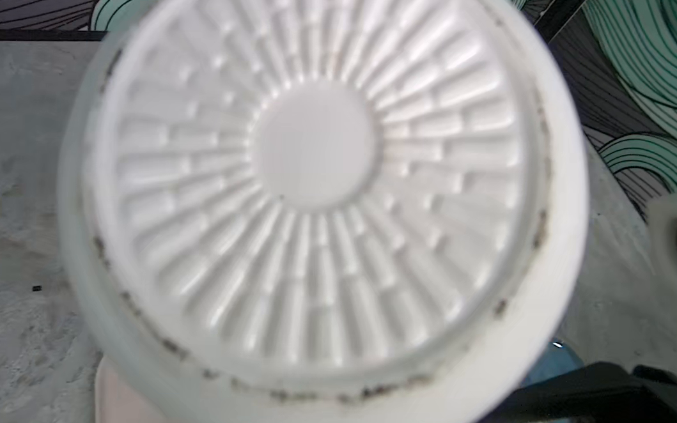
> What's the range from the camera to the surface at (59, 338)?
~13.0 in
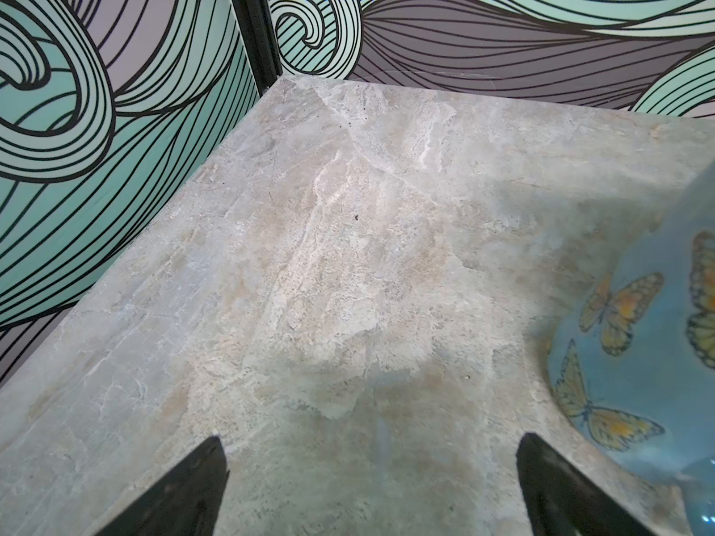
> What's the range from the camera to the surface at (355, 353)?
~7.0 in
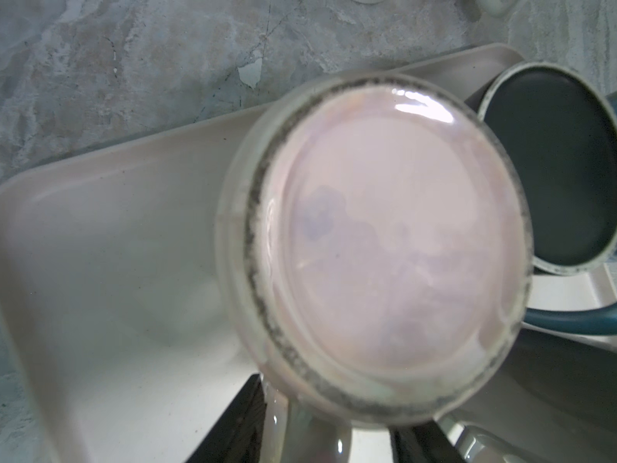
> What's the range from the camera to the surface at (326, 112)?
~2.5 in
